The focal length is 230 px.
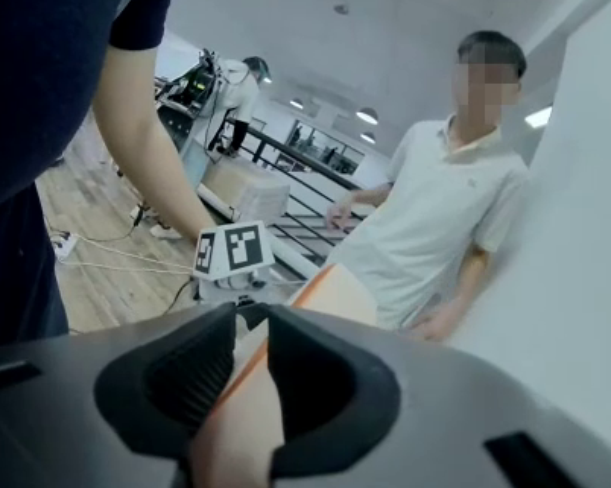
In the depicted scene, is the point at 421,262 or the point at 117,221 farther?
the point at 117,221

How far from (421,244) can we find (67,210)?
2086 millimetres

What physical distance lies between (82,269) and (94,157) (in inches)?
65.77

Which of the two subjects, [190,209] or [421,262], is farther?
[421,262]

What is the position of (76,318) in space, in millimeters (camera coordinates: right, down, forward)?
(-1058, 436, 781)

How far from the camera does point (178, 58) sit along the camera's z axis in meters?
3.468

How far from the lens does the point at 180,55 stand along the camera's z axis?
344.3 cm

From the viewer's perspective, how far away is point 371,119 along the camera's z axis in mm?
4417

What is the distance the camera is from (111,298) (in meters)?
0.973

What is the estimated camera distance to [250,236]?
0.291 m

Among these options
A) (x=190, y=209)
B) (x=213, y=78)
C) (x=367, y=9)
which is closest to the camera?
(x=190, y=209)

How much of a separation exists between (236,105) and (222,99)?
0.417ft

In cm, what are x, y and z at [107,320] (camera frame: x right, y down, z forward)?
(-94.5, 43.8, 88.6)

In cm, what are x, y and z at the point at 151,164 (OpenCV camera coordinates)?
(-20.9, -10.2, 25.2)

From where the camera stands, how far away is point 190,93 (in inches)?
39.26

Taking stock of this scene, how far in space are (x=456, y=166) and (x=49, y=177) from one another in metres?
2.681

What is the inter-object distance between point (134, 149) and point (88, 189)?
78.51 inches

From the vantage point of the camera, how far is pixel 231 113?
3.974 ft

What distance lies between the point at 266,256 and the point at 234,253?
0.047 metres

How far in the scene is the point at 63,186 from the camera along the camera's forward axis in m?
1.209

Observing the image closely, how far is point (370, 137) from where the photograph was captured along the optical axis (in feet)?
16.505

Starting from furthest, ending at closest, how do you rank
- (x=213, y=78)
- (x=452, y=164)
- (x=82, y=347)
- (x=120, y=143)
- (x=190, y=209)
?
(x=213, y=78)
(x=452, y=164)
(x=190, y=209)
(x=120, y=143)
(x=82, y=347)

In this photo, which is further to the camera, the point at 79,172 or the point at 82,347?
the point at 79,172
